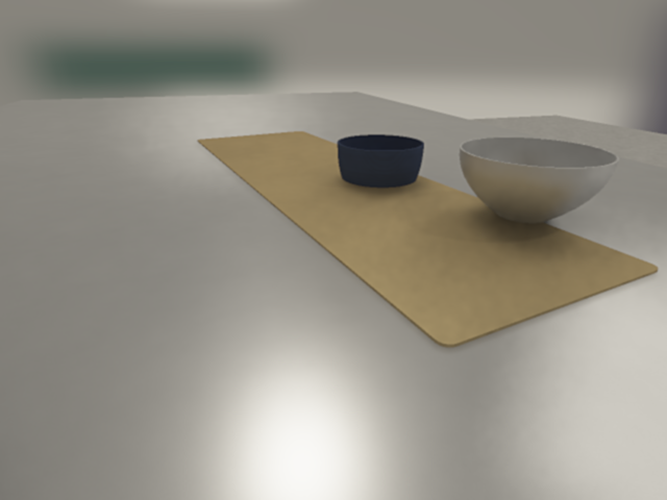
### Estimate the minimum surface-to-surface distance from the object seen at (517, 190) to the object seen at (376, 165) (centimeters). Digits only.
6.7

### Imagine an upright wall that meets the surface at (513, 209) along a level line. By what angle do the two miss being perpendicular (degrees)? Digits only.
45

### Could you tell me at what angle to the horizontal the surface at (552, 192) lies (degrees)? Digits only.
68

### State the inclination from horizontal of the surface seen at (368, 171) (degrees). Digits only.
83

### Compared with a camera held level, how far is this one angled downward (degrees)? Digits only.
25

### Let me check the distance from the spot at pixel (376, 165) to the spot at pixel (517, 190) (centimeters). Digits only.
17.0

